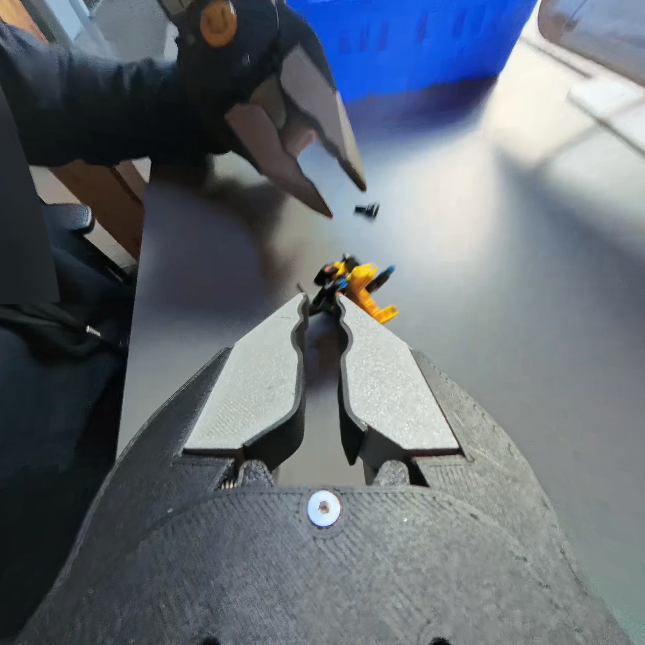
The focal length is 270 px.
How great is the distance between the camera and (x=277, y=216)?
27.8 cm

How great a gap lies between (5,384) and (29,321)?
0.176ft

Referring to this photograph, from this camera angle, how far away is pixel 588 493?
0.148m

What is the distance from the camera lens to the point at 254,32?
18.1 centimetres

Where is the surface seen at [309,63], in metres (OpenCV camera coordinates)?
(-0.009, -0.173, 0.181)

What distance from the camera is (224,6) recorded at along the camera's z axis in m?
0.178

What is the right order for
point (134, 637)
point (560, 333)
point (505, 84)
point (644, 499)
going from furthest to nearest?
point (505, 84), point (560, 333), point (644, 499), point (134, 637)

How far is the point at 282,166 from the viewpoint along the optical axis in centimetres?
19.3

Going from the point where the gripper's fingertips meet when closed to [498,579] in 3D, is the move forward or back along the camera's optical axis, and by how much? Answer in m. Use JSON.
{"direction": "back", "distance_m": 0.111}

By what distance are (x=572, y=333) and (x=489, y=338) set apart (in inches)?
2.27

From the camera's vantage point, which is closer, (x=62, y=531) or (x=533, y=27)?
(x=62, y=531)

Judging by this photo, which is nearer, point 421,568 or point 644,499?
point 421,568

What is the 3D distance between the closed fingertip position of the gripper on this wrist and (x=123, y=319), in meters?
0.282

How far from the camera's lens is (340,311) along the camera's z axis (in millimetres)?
121

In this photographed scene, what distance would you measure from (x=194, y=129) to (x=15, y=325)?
254 mm

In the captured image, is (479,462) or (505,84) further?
(505,84)

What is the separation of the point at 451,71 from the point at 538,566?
0.522 m

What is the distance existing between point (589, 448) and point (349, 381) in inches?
6.90

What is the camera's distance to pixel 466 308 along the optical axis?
209mm

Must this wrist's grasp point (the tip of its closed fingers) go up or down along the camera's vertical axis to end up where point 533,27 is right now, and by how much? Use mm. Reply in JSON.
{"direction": "up", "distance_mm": 487}

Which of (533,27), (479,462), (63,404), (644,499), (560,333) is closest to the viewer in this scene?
(479,462)

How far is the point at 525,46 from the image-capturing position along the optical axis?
16.75 inches

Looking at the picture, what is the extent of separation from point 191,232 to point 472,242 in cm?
27.0

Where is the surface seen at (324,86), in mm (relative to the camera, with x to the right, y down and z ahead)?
(1, -159, 182)

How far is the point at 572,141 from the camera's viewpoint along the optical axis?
29.9 centimetres

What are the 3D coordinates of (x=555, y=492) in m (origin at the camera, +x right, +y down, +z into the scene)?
(0.129, 0.094, 0.149)

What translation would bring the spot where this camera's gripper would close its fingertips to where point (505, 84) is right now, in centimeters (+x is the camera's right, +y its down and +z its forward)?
(25.2, -31.4, 22.0)
